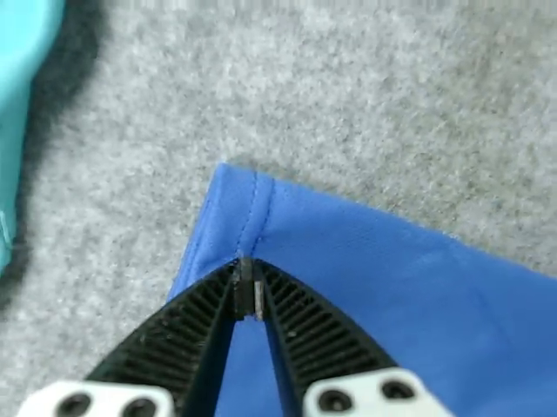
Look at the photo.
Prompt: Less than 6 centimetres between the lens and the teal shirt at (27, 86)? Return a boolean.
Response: false

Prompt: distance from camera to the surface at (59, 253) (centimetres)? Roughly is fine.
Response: 13 centimetres

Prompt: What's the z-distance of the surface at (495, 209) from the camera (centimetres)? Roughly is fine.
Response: 14 centimetres

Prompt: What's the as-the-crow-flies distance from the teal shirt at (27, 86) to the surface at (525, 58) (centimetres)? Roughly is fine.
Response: 15 centimetres

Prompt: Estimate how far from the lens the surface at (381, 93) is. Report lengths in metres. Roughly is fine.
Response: 0.12 metres

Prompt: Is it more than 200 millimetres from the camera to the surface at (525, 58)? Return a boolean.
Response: false

